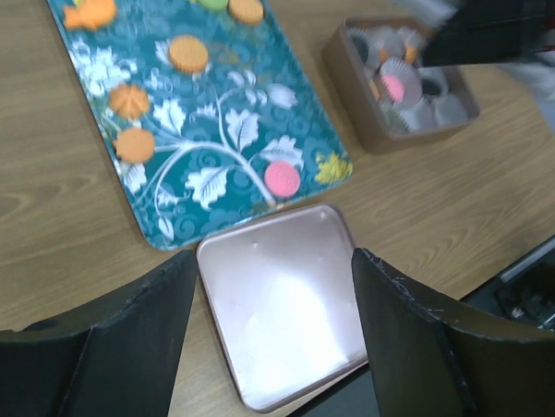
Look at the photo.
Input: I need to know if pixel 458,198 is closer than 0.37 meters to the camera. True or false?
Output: false
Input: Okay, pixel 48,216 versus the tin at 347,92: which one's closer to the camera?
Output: pixel 48,216
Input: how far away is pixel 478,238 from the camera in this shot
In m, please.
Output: 0.517
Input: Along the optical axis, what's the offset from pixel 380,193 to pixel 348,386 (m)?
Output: -0.096
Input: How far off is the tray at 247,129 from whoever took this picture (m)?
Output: 0.433
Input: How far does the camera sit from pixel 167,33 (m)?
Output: 0.438
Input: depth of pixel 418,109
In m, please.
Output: 0.527
